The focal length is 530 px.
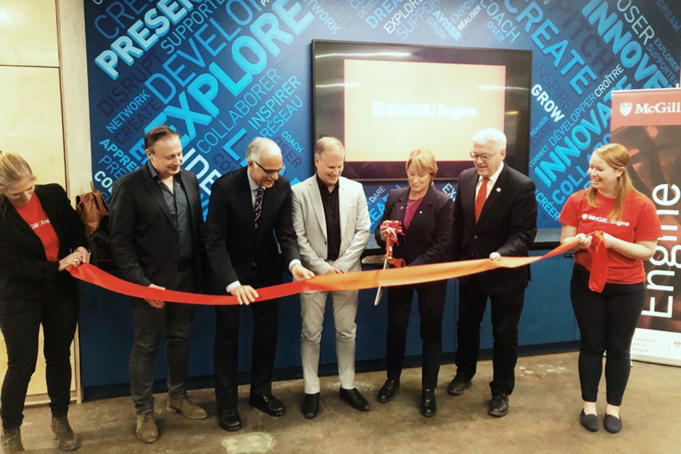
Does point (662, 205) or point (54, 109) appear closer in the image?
point (54, 109)

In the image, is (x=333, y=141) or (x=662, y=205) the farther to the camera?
(x=662, y=205)

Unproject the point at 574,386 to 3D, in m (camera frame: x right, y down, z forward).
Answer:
(1.60, 1.09, 3.59)

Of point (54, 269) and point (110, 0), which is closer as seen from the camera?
point (54, 269)

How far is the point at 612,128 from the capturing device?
4023 millimetres

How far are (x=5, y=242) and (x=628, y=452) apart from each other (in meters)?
3.29

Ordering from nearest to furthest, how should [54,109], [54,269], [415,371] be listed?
[54,269] → [54,109] → [415,371]

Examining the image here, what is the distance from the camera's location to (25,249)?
8.29 feet

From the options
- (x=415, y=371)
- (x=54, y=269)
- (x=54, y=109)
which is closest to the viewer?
(x=54, y=269)

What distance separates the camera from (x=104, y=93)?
3561 mm

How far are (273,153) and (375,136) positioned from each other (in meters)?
1.52

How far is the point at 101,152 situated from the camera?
3613 mm

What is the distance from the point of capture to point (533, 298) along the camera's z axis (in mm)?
4055

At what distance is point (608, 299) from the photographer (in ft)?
9.43

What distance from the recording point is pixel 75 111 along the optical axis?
3.29 meters

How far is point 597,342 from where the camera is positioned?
2930 millimetres

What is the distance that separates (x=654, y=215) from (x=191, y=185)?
2.50 m

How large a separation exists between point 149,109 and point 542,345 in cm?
346

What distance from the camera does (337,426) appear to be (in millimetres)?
3031

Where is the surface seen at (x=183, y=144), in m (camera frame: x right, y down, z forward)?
(-1.12, -0.59, 3.75)

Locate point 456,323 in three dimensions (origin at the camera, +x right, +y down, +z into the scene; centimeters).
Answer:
(82, 68, 371)

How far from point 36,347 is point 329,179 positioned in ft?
5.68

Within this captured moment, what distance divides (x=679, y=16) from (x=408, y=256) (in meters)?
3.59
